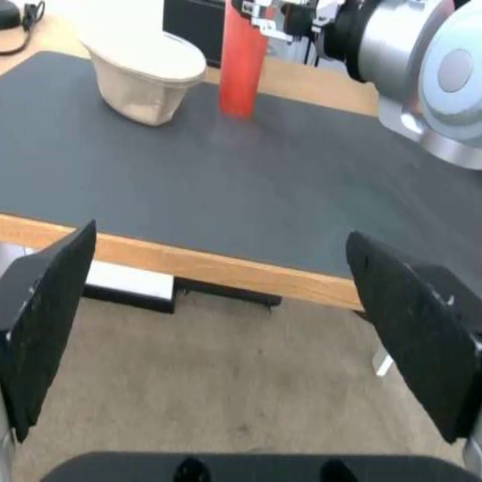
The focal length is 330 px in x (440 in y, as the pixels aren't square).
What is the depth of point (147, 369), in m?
1.10
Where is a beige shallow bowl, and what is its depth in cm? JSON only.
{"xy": [145, 88], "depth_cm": 39.7}
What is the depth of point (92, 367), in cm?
107.8
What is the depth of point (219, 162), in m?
0.41
